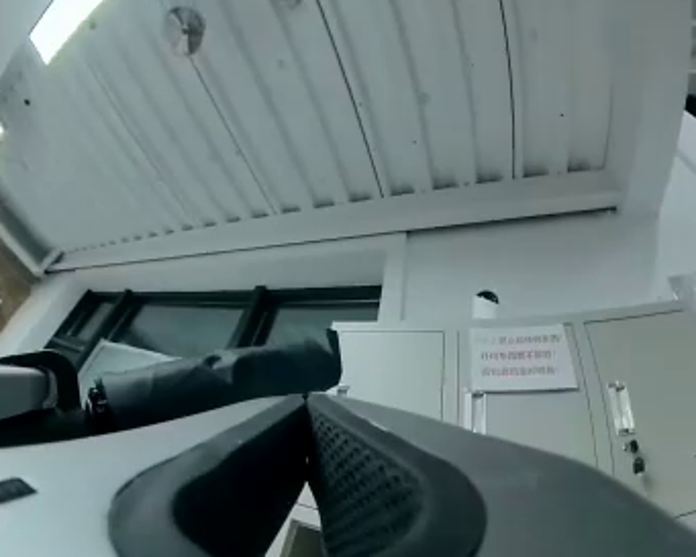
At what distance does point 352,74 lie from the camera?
1.249 metres

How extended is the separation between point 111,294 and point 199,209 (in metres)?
1.963

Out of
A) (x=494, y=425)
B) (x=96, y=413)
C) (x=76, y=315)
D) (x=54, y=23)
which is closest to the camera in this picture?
(x=96, y=413)

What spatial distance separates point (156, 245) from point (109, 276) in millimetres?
908

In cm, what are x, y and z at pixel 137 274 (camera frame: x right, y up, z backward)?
(-192.4, 0.1, -245.9)

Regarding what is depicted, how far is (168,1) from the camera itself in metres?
1.004

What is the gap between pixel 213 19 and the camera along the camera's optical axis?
108.4cm

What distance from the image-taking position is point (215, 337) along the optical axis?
2115 mm

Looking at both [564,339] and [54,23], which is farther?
[54,23]

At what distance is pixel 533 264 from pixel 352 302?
3.503 feet

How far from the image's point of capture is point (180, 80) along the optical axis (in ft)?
4.383

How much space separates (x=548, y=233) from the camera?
4.507 feet

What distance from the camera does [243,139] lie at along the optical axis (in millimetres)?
1592

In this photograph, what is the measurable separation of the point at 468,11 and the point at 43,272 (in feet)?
17.305

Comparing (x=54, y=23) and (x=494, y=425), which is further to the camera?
(x=54, y=23)

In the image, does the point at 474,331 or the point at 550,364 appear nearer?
the point at 550,364

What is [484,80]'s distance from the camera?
117.9 centimetres

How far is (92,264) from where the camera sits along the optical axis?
105.60 inches

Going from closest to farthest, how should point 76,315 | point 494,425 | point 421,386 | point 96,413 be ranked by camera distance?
point 96,413
point 494,425
point 421,386
point 76,315

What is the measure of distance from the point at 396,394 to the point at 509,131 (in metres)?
1.346

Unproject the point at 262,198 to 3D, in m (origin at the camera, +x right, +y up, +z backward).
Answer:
(-0.552, 0.515, -1.902)

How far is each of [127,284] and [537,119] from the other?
3.528 meters

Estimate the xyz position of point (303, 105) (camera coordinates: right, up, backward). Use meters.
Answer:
(-0.211, 0.872, -1.395)
